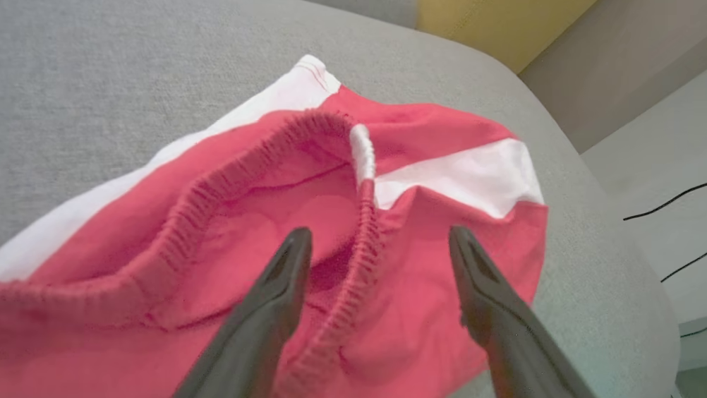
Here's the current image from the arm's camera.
Operator: Any idea how far pixel <569, 227> is from the shorts at <223, 223>?
1. 0.603 m
2. 0.331 m
3. 1.098 m
Robot: 2.
Operator: Find the distance between the shorts at <223, 223> and the camera.
1. 0.161 m
2. 0.259 m
3. 0.672 m
4. 0.417 m
Robot: 1.
Operator: Pixel <569, 227> vs pixel <607, 330>: is the first one farther from the camera?
1. No
2. Yes
Robot: 2.
